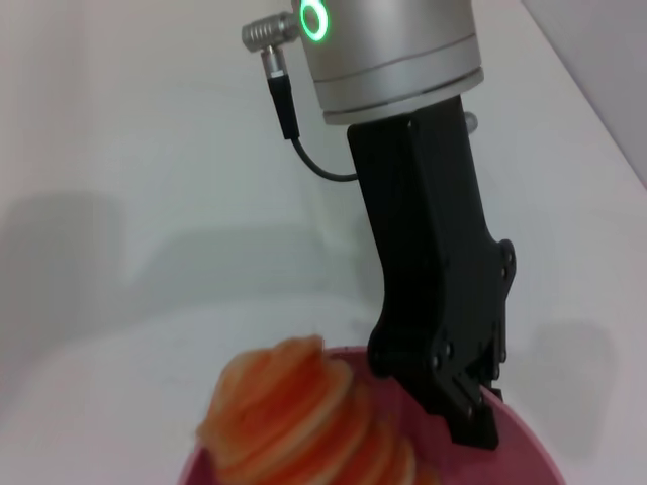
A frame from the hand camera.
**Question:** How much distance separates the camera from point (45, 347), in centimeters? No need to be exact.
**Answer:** ~37 cm

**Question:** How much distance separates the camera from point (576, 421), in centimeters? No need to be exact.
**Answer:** ~40 cm

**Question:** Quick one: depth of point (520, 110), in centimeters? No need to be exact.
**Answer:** ~58 cm

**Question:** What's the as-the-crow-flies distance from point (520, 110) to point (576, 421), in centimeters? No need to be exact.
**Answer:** ~31 cm

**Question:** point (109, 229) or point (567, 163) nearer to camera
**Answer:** point (109, 229)

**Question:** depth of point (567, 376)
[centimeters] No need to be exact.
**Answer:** ~42 cm

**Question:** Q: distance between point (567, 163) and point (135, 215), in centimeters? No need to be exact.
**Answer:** ~37 cm

